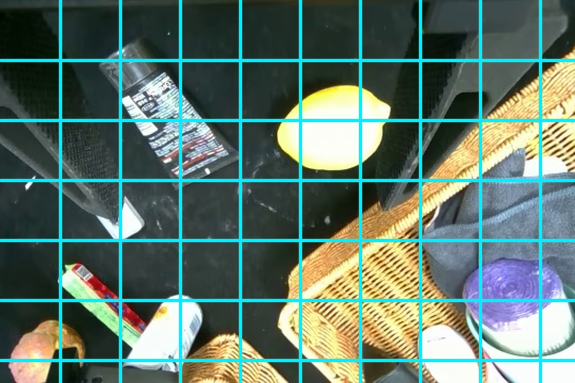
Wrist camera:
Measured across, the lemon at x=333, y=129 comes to 6.8cm.
